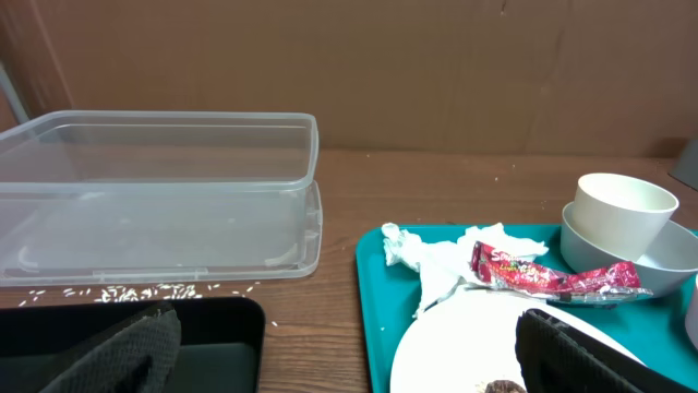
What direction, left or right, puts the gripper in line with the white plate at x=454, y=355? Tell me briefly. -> Hmm, right.
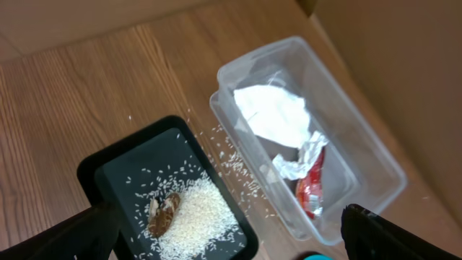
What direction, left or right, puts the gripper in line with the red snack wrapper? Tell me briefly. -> Hmm, right.
